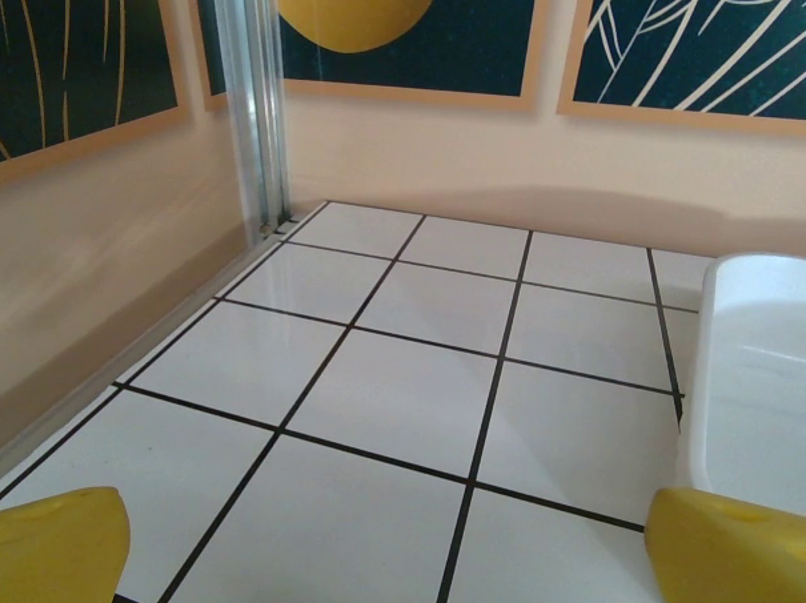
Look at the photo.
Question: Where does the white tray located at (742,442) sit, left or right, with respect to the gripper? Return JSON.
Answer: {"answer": "right"}

